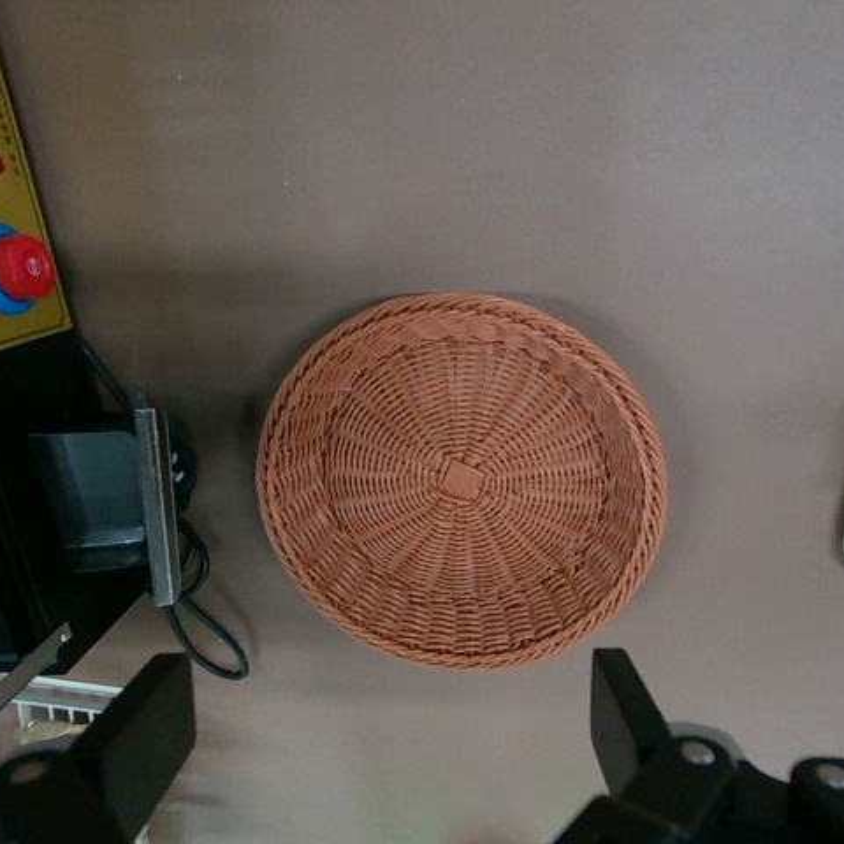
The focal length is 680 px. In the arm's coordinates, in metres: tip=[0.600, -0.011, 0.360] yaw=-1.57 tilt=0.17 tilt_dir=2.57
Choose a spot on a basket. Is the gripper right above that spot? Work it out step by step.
Basket: at (463, 480)
Spot straight below the gripper: (507, 358)
Error right in the picture ≈ -0.034 m
Error up in the picture ≈ -0.097 m
Picture right, in the arm's axes = (cos(yaw), sin(yaw)) = (cos(-1.57), sin(-1.57)) = (0.001, -1.000)
Picture up, in the arm's axes = (-sin(yaw), cos(yaw)) = (1.000, 0.001)
Move = error right × picture right + error up × picture up = -0.034 × (0.001, -1.000) + (-0.097) × (1.000, 0.001) = (-0.097, 0.034) m
New position = tip + move = (0.600, -0.011) + (-0.097, 0.034) = (0.503, 0.023) m
Length of the move = √((-0.097)² + 0.034²) = 0.103 m
Lined up (within 0.02 m)? 0.103 ≥ 0.02, so no
